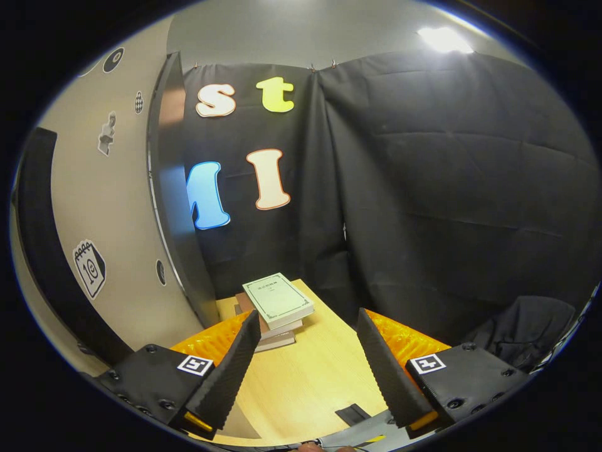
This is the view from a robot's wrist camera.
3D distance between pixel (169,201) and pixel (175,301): 8.3 in
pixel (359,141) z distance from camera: 32.1 in
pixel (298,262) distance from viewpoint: 40.0 in
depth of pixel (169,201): 13.1 in
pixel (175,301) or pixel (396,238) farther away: pixel (396,238)
